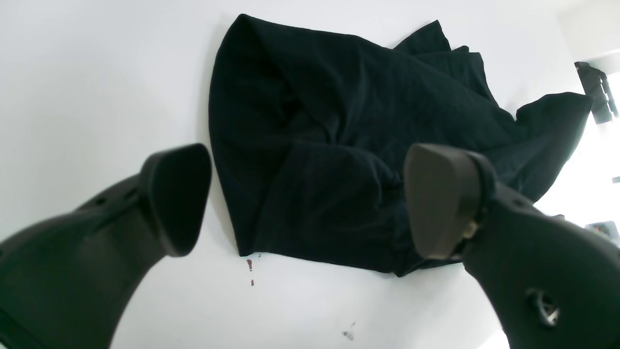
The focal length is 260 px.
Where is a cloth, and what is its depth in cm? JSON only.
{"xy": [326, 100], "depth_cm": 28.7}
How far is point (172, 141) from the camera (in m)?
0.222
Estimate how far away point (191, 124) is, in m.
0.231
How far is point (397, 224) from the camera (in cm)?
28.4
